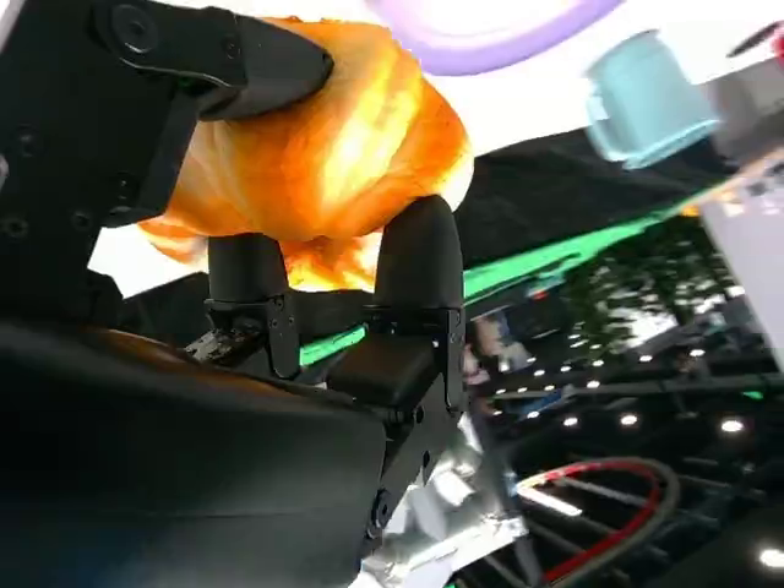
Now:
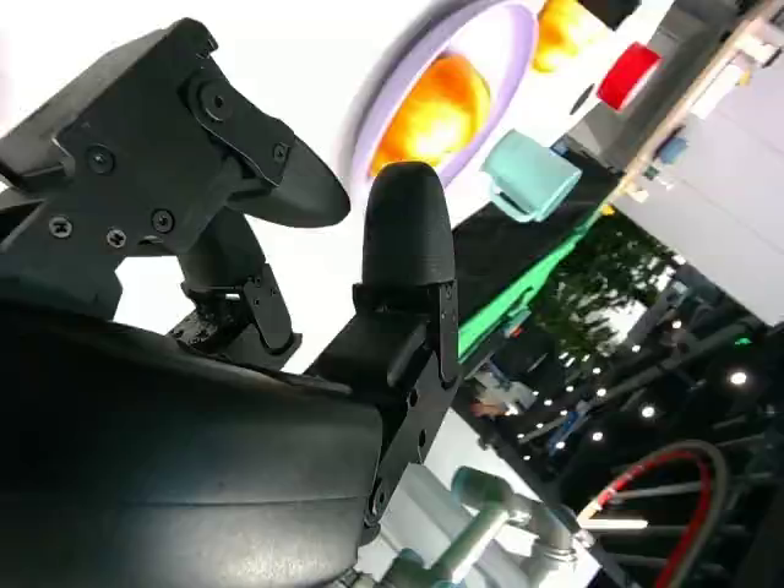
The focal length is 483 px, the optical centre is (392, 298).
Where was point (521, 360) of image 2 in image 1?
[530, 325]
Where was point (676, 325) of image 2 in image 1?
[696, 353]
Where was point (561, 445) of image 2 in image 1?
[534, 415]
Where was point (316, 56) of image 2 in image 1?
out of view
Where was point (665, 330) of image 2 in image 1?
[683, 353]
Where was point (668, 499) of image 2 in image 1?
[608, 502]
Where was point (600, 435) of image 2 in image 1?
[574, 422]
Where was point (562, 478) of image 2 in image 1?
[520, 443]
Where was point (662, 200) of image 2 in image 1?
[754, 222]
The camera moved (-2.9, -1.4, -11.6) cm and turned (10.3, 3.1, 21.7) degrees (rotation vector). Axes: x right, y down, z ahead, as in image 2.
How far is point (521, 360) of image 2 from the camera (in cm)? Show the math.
Match in image 1: (530, 325)
Lens distortion: small
Corrected for the turn = (530, 325) rotated by (-10.3, -3.1, -21.7) degrees = (521, 362)
Disparity in y = 362 - 360 = 2 px, too small to triangulate
Depth ≈ 422.6 cm
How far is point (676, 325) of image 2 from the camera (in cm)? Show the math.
Match in image 1: (696, 353)
Lens distortion: small
Corrected for the turn = (696, 353) rotated by (-10.3, -3.1, -21.7) degrees = (680, 327)
Disparity in x = 680 - 676 = 4 px, too small to triangulate
Depth ≈ 427.2 cm
